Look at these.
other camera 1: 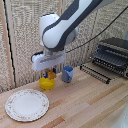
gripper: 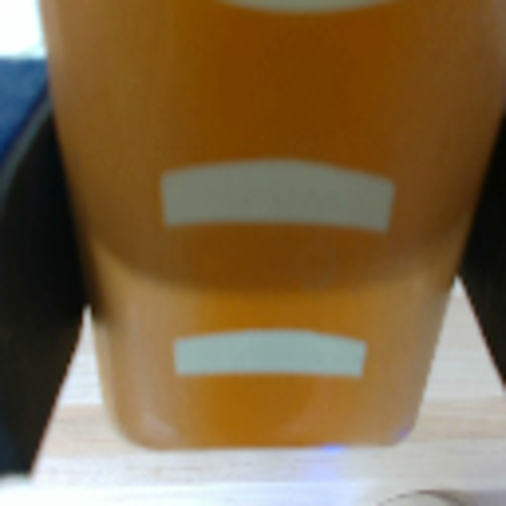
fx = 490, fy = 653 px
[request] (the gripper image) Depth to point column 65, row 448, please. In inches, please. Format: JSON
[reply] {"estimate_in": 14.4}
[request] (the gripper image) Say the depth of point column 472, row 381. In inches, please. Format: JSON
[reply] {"estimate_in": 13.9}
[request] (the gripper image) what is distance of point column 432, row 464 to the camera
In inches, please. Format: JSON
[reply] {"estimate_in": 15.3}
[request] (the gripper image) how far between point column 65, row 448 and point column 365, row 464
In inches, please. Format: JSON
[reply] {"estimate_in": 9.0}
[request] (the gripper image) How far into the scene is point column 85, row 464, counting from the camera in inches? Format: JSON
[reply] {"estimate_in": 14.7}
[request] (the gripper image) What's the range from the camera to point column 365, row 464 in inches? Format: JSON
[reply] {"estimate_in": 15.2}
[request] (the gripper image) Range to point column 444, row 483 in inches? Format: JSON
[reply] {"estimate_in": 15.7}
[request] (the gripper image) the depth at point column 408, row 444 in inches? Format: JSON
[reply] {"estimate_in": 14.9}
